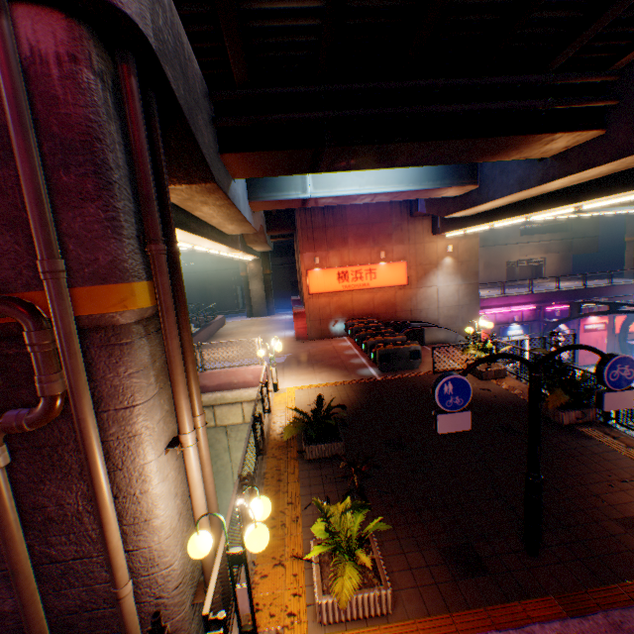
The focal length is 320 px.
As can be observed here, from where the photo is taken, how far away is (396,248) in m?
21.2

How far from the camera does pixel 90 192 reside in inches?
137

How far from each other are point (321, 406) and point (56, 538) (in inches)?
226

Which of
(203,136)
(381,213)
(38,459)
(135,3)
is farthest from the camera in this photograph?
(381,213)

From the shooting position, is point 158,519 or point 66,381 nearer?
point 66,381

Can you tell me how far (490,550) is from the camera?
5285 mm

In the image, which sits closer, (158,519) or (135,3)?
(135,3)

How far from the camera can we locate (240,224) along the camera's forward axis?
1260 cm

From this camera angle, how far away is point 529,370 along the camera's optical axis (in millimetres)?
4711

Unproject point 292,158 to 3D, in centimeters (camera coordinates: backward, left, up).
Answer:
(-808, 62, 403)

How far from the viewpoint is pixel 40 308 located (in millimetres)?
3463

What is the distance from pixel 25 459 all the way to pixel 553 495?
28.9ft

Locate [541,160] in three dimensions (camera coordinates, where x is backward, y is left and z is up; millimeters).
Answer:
(-10055, -7117, 4949)

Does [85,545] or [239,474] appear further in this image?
[239,474]

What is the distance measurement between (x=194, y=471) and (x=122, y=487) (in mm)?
890

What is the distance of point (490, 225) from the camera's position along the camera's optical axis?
16188 millimetres

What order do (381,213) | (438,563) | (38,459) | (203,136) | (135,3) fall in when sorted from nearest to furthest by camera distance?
1. (135,3)
2. (38,459)
3. (438,563)
4. (203,136)
5. (381,213)

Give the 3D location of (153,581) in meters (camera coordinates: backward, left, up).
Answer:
(-4.29, 2.22, -3.58)

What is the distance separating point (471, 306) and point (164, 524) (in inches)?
883

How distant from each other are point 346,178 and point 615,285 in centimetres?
2913

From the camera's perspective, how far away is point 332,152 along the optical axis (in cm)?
784

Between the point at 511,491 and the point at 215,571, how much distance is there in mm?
5845

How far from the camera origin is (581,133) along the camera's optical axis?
8.11 m
